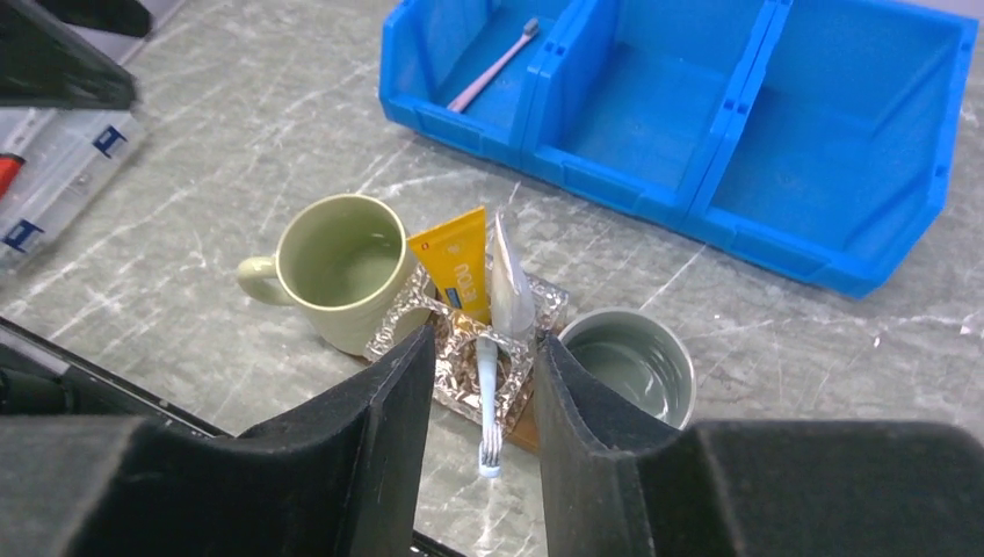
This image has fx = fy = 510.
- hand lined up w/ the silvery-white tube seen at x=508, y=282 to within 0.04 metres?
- no
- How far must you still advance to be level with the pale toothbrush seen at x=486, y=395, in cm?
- Around 5.2 centimetres forward.
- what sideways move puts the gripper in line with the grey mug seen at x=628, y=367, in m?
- From here, 0.100 metres to the right.
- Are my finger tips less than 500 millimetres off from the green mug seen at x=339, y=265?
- yes
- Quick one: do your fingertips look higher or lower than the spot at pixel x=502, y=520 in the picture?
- The fingertips are higher in the picture.
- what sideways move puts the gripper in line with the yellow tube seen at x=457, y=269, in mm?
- Just about 21 millimetres to the left.
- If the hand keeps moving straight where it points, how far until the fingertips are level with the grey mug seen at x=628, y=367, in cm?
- It's 10.9 centimetres.
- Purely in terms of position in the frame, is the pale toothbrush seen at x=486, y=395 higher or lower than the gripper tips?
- The pale toothbrush seen at x=486, y=395 is lower in the frame.
